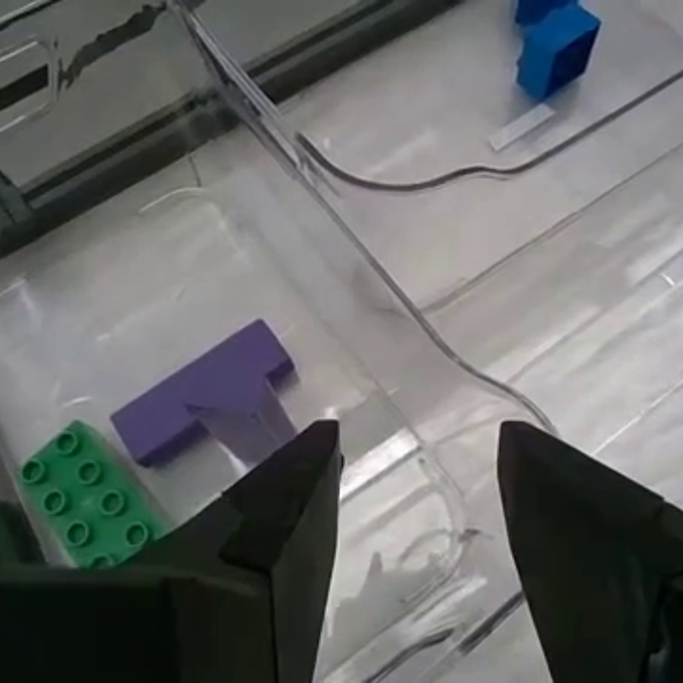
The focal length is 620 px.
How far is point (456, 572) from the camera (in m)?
0.240
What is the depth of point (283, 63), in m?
0.332
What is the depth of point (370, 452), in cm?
26.1
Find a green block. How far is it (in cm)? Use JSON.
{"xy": [84, 498], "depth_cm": 23.7}
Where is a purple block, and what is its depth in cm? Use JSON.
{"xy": [198, 389], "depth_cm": 25.7}
